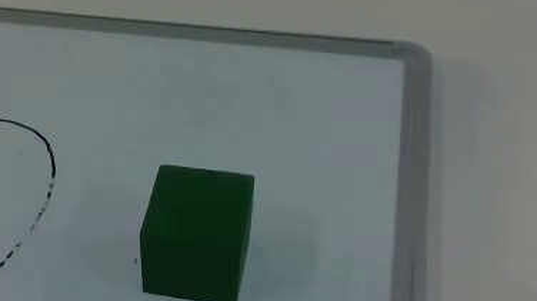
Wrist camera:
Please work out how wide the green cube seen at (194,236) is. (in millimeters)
roughly 50 mm
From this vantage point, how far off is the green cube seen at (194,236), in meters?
It's 0.408 m away.
